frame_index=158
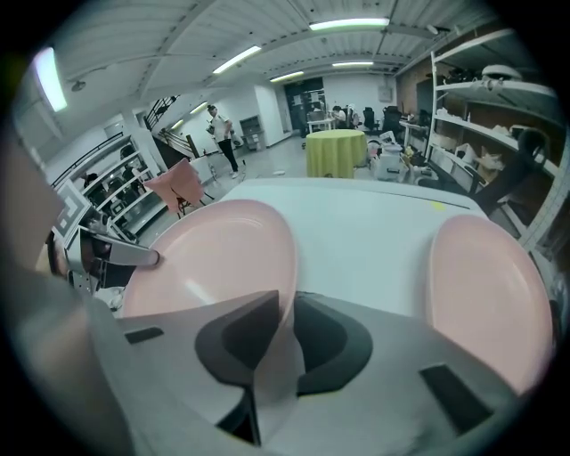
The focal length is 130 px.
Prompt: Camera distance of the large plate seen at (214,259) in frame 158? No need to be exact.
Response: 16 cm.

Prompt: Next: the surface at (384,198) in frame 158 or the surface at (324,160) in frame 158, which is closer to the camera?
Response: The surface at (384,198) in frame 158.

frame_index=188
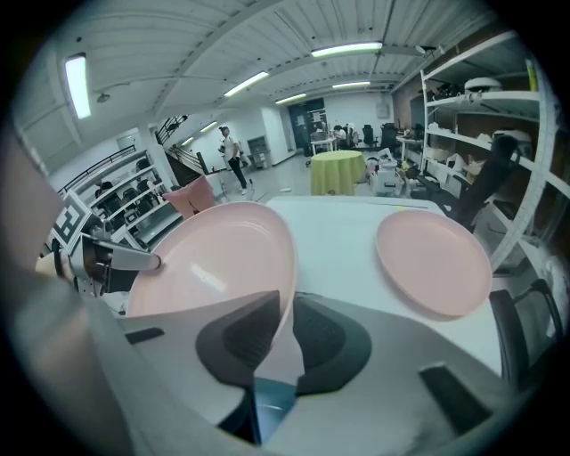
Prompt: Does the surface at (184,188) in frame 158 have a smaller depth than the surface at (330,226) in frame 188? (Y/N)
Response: N.

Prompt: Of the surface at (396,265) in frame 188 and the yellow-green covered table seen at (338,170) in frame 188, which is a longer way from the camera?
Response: The yellow-green covered table seen at (338,170) in frame 188.

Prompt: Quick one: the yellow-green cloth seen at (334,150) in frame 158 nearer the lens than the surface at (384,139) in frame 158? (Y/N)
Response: Y.

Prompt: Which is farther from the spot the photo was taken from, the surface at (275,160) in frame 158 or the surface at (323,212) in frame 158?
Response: The surface at (275,160) in frame 158.

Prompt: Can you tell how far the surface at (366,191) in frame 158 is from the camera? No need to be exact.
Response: 22 cm.

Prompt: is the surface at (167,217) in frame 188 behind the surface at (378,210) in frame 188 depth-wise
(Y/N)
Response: Y.

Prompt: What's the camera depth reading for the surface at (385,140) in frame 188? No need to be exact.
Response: 301 cm.

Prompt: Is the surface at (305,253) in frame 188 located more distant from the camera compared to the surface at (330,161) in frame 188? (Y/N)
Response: N.

